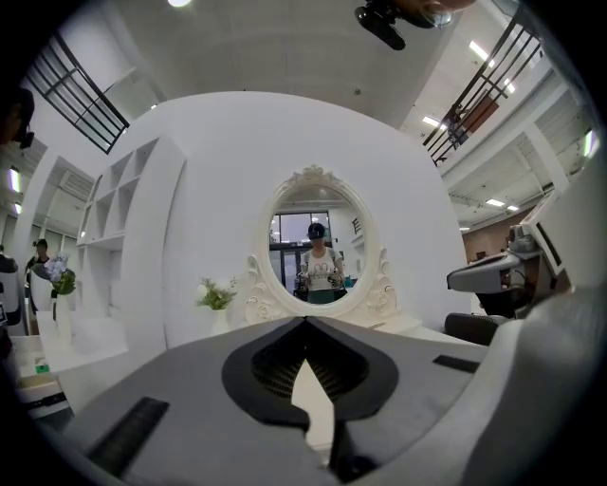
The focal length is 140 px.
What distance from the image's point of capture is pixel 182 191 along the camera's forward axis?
27.58 inches

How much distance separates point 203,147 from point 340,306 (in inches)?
51.27

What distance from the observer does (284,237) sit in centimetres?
65.8

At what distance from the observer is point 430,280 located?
617 mm

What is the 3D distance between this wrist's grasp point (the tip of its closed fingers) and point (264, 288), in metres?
0.50

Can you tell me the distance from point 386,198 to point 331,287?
0.57 meters

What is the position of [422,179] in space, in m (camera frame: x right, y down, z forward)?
(0.820, -0.440, 0.777)

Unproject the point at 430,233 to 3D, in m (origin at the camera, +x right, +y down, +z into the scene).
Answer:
(0.741, -0.054, 0.682)

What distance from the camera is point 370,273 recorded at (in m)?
0.59

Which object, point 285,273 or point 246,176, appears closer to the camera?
point 285,273

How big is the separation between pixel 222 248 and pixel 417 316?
103.5cm

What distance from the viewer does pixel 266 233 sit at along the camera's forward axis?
629 mm

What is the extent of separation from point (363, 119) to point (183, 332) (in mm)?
1876

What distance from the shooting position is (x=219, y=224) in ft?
2.15

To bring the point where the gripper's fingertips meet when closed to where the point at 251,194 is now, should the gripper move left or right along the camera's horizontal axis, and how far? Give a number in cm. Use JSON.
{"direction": "left", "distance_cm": 28.0}

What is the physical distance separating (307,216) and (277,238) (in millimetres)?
181

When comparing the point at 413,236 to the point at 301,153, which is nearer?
the point at 413,236

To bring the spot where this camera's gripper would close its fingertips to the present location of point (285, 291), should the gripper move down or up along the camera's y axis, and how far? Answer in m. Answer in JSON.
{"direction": "down", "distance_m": 0.144}

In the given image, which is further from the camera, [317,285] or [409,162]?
[409,162]

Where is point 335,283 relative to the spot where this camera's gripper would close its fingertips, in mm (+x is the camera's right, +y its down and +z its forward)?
(131, 127, 509)

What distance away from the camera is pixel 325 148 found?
0.78 m

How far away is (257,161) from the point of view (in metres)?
0.75

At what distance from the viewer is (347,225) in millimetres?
684

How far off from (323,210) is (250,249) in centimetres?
39.7

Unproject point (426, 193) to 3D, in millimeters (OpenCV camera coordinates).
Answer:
(810, -333, 751)
